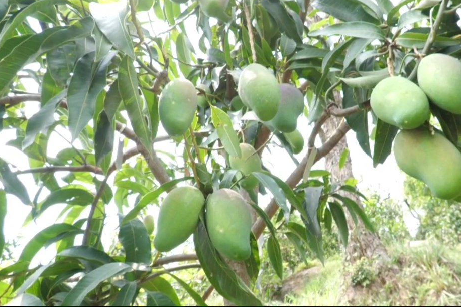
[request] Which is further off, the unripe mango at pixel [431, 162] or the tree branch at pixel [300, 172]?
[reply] the tree branch
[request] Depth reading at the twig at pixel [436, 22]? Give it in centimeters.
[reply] approximately 79 cm
